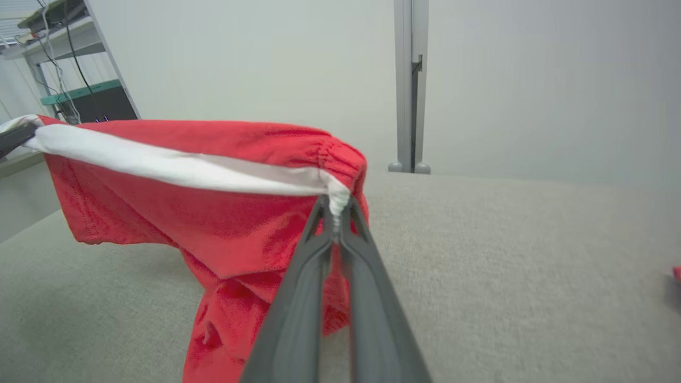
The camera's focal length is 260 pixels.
Which is at a greater distance from the camera, pixel (575,335) or pixel (430,166)?
A) pixel (430,166) B) pixel (575,335)
A) pixel (430,166)
Find the distance between pixel (382,51) and the camera.
A) 15.6 inches B) 23.3 inches
B) 23.3 inches
Range to pixel (611,15)?
A) 8.8 inches B) 4.6 inches C) 31.7 inches D) 16.7 inches
D) 16.7 inches
Okay, how far behind pixel (489,318) does pixel (89,286) sit?
A) 8.7 inches B) 5.2 inches C) 3.1 inches
C) 3.1 inches
From this vantage point, how far off is pixel (430,181)?
A) 28.4 inches B) 14.9 inches C) 4.1 inches D) 7.8 inches
B) 14.9 inches
How much distance lies between pixel (575,335) and pixel (430,166), point to point?
A) 13.8 inches B) 21.8 inches C) 8.8 inches
B) 21.8 inches
How far does pixel (611,15) sit from pixel (489,318)?
A) 13.7 inches B) 23.3 inches
B) 23.3 inches
